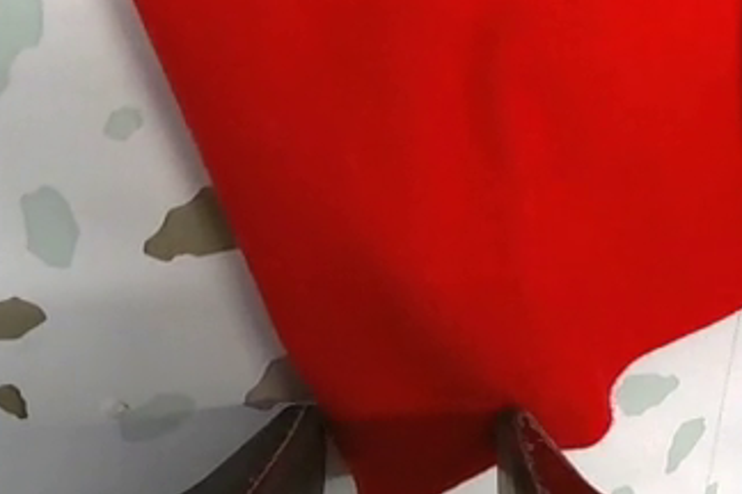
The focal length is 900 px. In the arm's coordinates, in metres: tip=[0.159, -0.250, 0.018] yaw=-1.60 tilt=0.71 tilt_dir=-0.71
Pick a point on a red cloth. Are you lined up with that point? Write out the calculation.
Red cloth: pixel (557, 33)
Going straight down, the gripper lands at: (394, 417)
Gap right in the picture ≈ 0.031 m
Gap up in the picture ≈ 0.063 m
Picture right, in the arm's axes = (cos(yaw), sin(yaw)) = (cos(-1.60), sin(-1.60)) = (-0.029, -1.000)
Picture up, in the arm's axes = (-sin(yaw), cos(yaw)) = (1.000, -0.029)
Move = gap right · picture right + gap up · picture up = 0.031 · (-0.029, -1.000) + 0.063 · (1.000, -0.029) = (0.062, -0.033) m
New position = tip + move = (0.159, -0.250) + (0.062, -0.033) = (0.221, -0.283) m
Length of the move = √(0.062² + (-0.033)²) = 0.070 m
Lined up (within 0.02 m)? 0.070 ≥ 0.02, so no
